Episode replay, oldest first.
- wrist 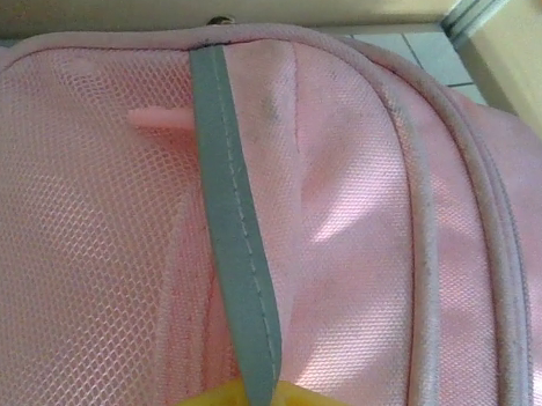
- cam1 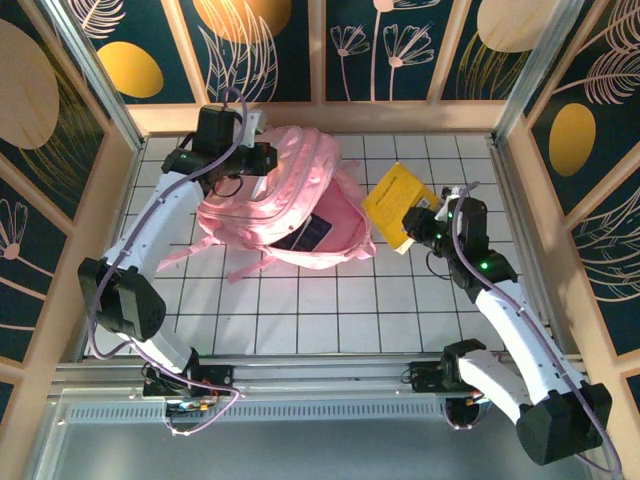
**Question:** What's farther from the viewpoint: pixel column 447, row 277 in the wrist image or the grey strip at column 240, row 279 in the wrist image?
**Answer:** pixel column 447, row 277 in the wrist image

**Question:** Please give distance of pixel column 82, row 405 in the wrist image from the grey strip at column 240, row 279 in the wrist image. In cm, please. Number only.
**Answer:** 6.0

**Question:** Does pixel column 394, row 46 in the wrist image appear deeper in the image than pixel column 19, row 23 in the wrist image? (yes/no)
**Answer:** yes

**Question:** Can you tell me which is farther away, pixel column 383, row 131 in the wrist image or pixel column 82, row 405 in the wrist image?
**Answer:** pixel column 383, row 131 in the wrist image

